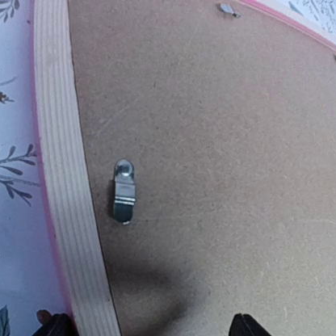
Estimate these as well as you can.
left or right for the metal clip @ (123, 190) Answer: The metal clip @ (123, 190)? left.
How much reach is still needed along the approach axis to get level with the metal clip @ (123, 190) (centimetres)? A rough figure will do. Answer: Looks like 3 cm.
